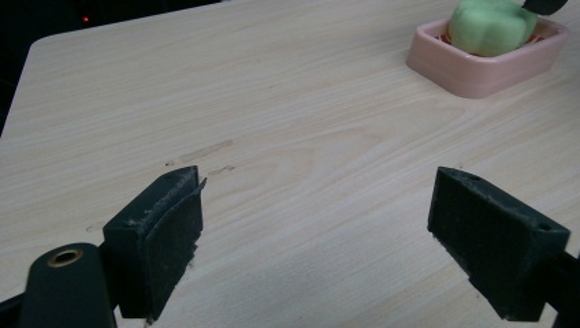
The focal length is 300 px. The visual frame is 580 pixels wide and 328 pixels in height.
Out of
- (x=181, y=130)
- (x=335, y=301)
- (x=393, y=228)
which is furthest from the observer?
(x=181, y=130)

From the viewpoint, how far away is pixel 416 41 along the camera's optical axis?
10.82 inches

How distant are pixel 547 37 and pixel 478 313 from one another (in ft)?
0.901

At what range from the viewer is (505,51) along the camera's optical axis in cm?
24.9

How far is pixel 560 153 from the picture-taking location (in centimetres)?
20.7

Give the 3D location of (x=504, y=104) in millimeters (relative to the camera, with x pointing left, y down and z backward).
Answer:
(-179, -50, -246)

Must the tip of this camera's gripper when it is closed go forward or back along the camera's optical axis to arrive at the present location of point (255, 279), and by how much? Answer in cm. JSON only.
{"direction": "forward", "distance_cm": 4.3}

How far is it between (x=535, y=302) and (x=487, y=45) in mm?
252

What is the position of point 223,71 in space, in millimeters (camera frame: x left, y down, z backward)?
(68, -95, -303)

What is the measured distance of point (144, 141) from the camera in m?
0.236

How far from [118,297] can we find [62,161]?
0.688 ft

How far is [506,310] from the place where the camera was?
71 millimetres

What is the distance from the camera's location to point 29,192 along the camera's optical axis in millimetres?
205

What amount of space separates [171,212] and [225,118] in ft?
0.612

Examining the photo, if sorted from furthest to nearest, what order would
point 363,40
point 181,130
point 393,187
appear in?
1. point 363,40
2. point 181,130
3. point 393,187

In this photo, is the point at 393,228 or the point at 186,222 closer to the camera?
the point at 186,222

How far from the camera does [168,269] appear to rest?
0.240 feet

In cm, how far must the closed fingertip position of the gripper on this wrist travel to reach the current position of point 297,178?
8.9

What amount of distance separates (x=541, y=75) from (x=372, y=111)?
0.169 metres

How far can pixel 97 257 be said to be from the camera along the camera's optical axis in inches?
2.40

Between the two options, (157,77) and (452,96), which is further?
(157,77)

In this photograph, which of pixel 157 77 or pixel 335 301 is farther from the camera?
pixel 157 77

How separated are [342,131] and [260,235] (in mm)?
107

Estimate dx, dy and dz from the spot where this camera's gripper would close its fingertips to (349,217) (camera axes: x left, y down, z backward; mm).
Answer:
(-26, 25, -66)

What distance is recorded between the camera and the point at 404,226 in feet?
0.572

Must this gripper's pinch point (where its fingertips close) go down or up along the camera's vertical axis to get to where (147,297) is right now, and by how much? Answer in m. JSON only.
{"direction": "down", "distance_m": 0.022}

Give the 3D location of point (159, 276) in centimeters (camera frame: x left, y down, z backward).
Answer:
(3.1, 2.6, -6.9)
